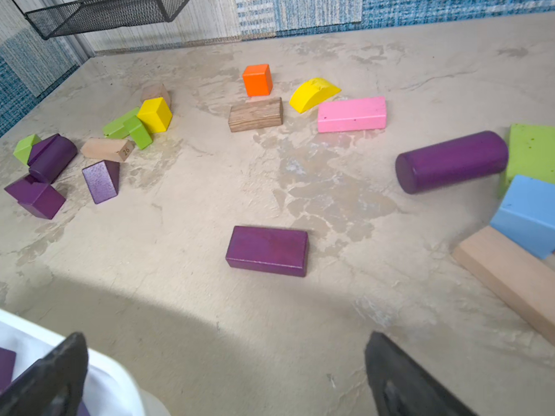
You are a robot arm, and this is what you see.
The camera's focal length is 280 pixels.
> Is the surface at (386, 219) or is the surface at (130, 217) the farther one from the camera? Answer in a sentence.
Checking the surface at (386, 219) against the surface at (130, 217), the farther from the camera turns out to be the surface at (130, 217).
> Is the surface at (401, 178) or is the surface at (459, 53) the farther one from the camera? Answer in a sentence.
Checking the surface at (401, 178) against the surface at (459, 53), the farther from the camera turns out to be the surface at (459, 53).
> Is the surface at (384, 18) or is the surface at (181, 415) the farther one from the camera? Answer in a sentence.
Checking the surface at (384, 18) against the surface at (181, 415), the farther from the camera turns out to be the surface at (384, 18).
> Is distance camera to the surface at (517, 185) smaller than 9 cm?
No.
